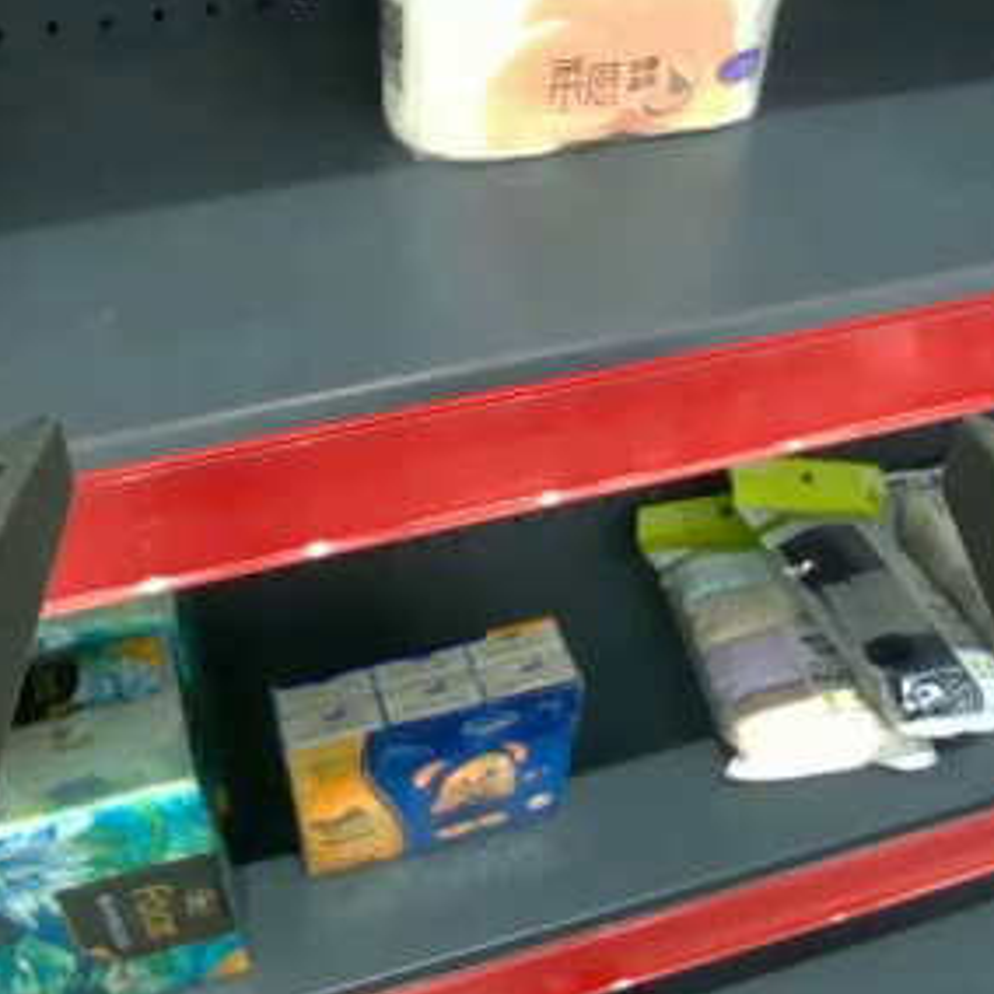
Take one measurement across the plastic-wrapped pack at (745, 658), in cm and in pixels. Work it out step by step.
Real size ≈ 22.3 cm
Opposite edges: (638, 523), (836, 773)
Size in pixels = sqrt((836 - 638)^2 + (773 - 523)^2) = 319 px
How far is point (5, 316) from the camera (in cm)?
38.4
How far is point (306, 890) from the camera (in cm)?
66.6
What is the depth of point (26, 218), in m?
0.433
